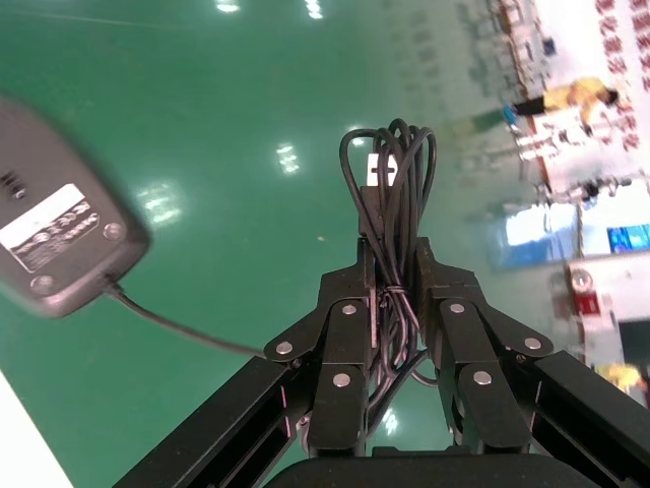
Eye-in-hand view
- Ranking point (285, 38) and point (496, 333) by distance from the camera, which comes out farther?
(a) point (285, 38)
(b) point (496, 333)
- a
- Could you figure out which of point (256, 89) and point (587, 125) is farther away?
(a) point (256, 89)
(b) point (587, 125)
- b
- Pick the nearer of point (91, 353) and point (317, 192).
(a) point (317, 192)
(b) point (91, 353)
- b
- Depth of point (300, 78) from the viewer?
(a) 98.8 cm
(b) 176.4 cm
- a
